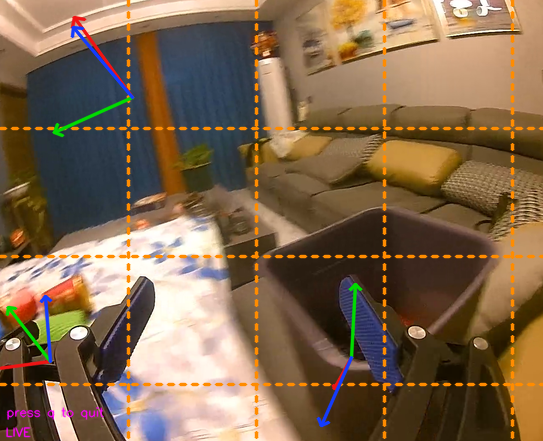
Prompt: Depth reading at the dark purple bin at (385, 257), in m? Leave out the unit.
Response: 0.39

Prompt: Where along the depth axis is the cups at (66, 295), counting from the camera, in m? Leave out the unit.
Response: 0.29

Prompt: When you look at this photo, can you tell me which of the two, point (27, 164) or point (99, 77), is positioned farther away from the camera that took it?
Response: point (99, 77)

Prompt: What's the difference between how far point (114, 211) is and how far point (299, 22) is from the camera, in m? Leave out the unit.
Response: 0.44

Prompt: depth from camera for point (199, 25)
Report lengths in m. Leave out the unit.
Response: 2.67

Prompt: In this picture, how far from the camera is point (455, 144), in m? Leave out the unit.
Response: 1.29

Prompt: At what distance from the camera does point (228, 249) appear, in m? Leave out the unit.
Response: 1.06

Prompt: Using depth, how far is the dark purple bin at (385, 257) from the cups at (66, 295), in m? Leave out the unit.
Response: 0.51

